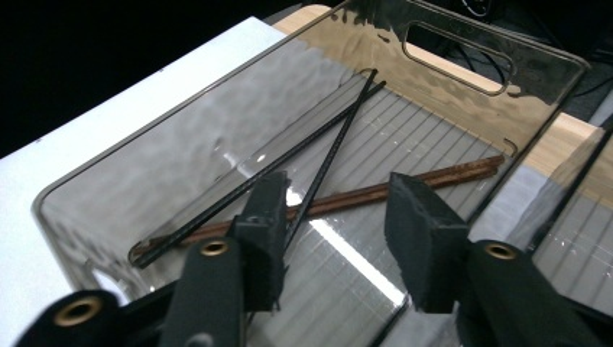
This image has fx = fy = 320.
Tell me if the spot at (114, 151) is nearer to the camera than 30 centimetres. yes
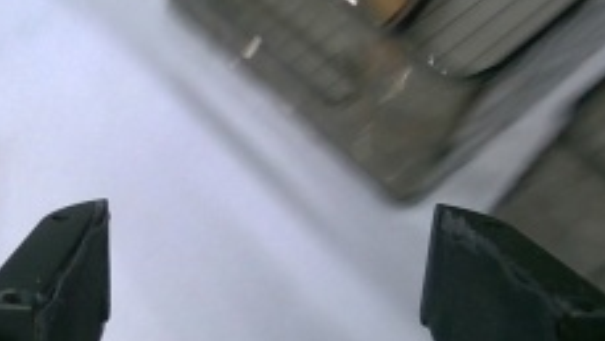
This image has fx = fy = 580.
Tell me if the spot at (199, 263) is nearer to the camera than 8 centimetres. no
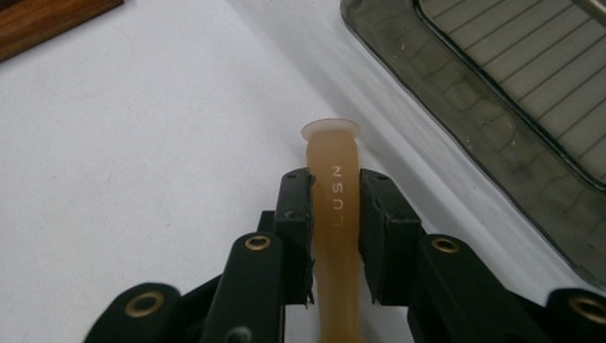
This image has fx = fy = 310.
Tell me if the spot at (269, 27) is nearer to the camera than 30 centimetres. yes
